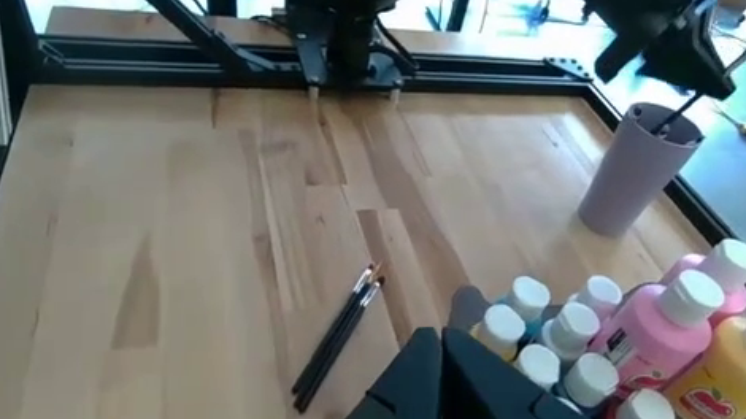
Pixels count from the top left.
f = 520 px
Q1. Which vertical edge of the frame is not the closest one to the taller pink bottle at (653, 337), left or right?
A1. left

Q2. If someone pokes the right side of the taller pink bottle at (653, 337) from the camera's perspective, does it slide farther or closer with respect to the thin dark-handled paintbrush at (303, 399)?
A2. closer

